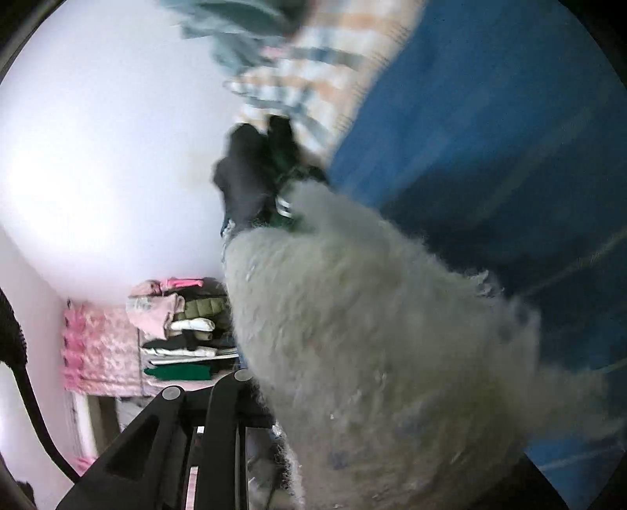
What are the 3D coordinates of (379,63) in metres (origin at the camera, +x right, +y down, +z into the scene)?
(0.055, -0.167, 0.140)

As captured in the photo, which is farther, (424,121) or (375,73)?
(375,73)

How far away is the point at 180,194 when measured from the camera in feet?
3.505

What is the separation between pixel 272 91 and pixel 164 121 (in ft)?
2.325

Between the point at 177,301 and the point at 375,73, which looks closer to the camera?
the point at 375,73

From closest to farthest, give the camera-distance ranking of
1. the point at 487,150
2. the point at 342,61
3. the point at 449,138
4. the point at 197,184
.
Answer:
the point at 487,150 → the point at 449,138 → the point at 342,61 → the point at 197,184

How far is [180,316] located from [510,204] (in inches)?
81.62

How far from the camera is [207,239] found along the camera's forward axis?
145.0 cm

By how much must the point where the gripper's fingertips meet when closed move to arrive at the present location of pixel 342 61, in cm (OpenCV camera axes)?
(2.9, -24.0, 4.5)

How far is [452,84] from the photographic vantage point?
0.304 ft

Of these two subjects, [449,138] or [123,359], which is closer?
[449,138]

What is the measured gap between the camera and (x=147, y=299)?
1789 millimetres

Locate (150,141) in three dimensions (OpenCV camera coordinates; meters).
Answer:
(-0.683, -0.535, 0.751)

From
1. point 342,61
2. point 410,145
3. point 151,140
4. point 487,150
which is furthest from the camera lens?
point 151,140

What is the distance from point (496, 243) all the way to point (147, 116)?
3.578ft

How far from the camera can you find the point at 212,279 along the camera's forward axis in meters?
1.896

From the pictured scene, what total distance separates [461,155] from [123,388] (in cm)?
267.7

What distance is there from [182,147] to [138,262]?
106.7cm

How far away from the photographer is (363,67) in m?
0.157

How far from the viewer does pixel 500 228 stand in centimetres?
8.6

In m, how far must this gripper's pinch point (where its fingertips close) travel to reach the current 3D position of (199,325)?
1.893

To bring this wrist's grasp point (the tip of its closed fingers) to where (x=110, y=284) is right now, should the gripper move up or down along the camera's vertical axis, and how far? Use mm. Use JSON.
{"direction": "down", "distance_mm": 116}

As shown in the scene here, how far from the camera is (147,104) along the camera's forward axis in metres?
0.604

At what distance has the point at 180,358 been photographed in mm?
1730

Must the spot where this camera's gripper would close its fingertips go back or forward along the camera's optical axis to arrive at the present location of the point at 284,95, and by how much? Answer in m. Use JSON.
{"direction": "forward", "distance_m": 0.169}

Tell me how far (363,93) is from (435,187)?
0.121 meters

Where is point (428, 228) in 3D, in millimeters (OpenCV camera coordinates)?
(70, -23, 132)
